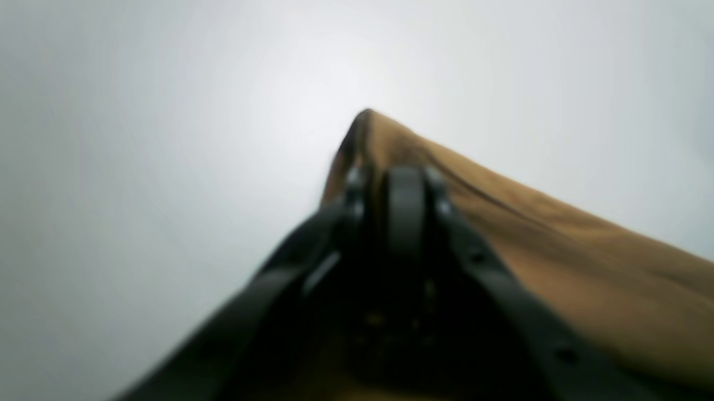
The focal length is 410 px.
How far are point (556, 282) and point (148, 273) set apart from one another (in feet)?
0.529

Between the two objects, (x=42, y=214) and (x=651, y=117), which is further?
(x=651, y=117)

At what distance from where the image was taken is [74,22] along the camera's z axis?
173mm

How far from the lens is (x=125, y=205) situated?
0.157 metres

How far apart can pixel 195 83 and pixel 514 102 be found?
6.17 inches

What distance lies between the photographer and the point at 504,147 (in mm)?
208

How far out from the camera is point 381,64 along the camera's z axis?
0.204 m

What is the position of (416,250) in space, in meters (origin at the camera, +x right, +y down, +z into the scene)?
(0.015, 0.013, 0.101)

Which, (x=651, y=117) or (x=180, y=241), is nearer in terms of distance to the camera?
(x=180, y=241)

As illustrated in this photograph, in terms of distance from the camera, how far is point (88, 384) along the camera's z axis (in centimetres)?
13.8

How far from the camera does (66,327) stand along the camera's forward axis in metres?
0.142

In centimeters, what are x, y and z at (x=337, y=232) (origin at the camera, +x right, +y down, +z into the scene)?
(-0.4, 0.8, 9.9)

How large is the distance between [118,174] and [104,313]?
0.050 m

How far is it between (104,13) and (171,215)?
0.291ft

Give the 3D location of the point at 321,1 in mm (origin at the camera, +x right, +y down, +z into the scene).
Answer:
(-16, -96, 206)

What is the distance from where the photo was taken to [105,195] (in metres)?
0.156

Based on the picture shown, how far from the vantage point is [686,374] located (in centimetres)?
16.4

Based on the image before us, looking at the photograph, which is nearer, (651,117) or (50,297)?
(50,297)

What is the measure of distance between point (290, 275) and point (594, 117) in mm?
222

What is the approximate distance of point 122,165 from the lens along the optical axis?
16.1 centimetres

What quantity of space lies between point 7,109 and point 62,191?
36 millimetres
